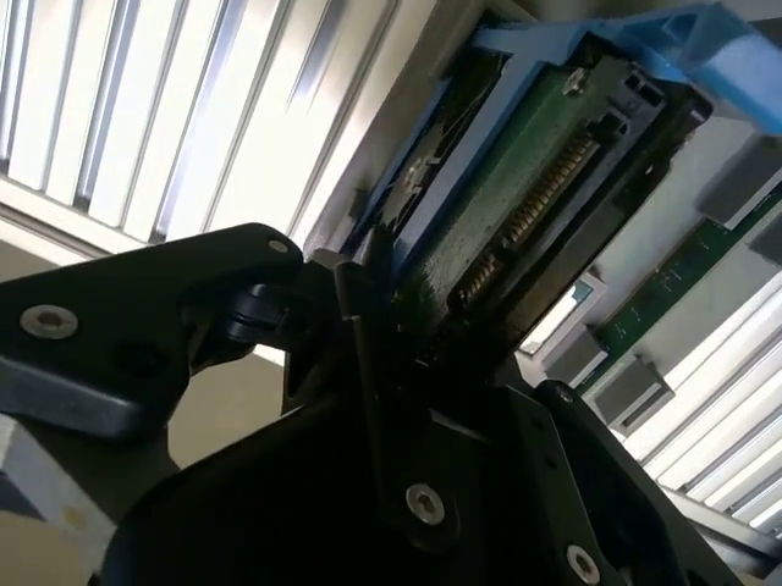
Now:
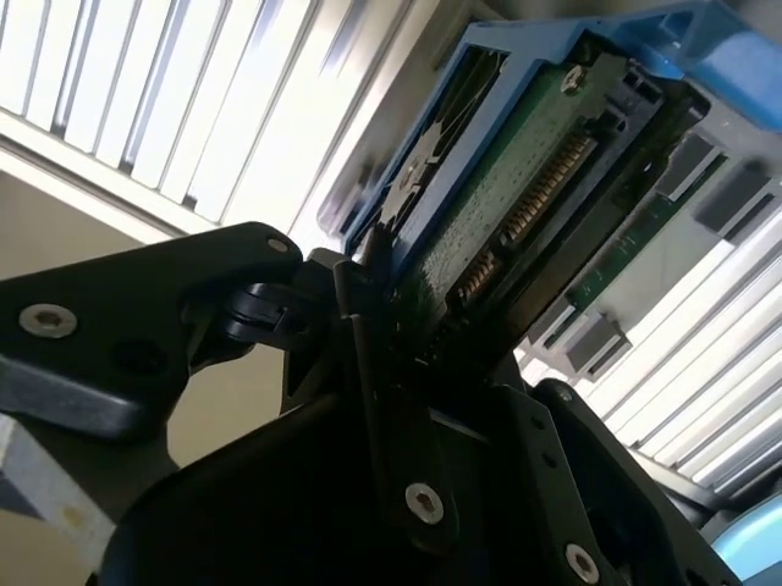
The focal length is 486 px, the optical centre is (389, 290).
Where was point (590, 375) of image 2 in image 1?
[624, 428]
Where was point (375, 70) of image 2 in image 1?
[361, 84]
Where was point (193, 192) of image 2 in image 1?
[161, 227]
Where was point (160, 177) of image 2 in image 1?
[122, 215]
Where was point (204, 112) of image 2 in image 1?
[165, 141]
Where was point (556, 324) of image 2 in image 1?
[586, 371]
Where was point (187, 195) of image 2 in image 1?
[155, 231]
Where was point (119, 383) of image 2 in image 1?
on the gripper
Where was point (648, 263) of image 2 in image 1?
[692, 297]
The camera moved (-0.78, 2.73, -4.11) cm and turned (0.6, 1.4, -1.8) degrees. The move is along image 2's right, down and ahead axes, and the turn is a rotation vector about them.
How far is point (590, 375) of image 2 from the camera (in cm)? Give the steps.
In image 1: (624, 428)
Lens distortion: small
Without the rotation = (624, 428) rotated by (-0.6, -1.4, 1.8) degrees = (606, 439)
Disparity in y = 439 - 375 = 64 px
Pixels from centre = 439 - 290 = 149 px
Depth = (focal length × move down - pixels from centre × move ahead) / disparity = (486 × 2.73 - 149 × (-4.11)) / 64 = (1326.78 - (-612.39)) / 64 = 1939.17 / 64 = 30.3 cm
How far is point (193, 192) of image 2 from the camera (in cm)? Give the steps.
In image 1: (161, 227)
Lens distortion: small
Without the rotation = (161, 227) rotated by (-0.6, -1.4, 1.8) degrees = (149, 224)
Disparity in x = 149 - 193 = -44 px
Pixels from centre = 149 - 389 = -240 px
Depth = (focal length × move right - pixels from centre × move ahead) / disparity = (486 × (-0.78) - (-240) × (-4.11)) / (-44) = (-379.08 - 986.4) / (-44) = -1365.48 / (-44) = 31.0 cm
